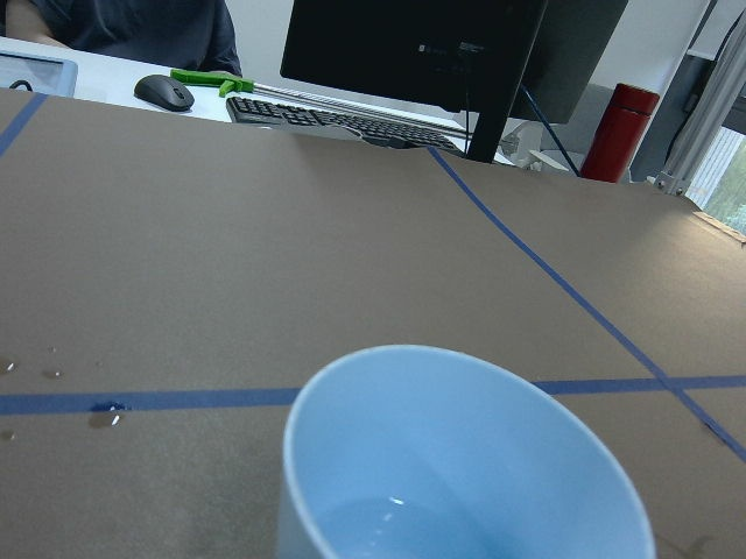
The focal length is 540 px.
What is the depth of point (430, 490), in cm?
17.0
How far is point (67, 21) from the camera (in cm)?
113.4
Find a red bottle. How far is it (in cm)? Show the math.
Location: (606, 132)
Edges: (598, 125), (638, 144)
Size in pixels = sqrt((638 - 598)^2 + (144 - 125)^2) = 44 px
True size: about 6.3 cm
Distance from the camera = focal length * true size / size in pixels = 540 * 6.3 / 44 = 77.3 cm
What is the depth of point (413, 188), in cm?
51.9
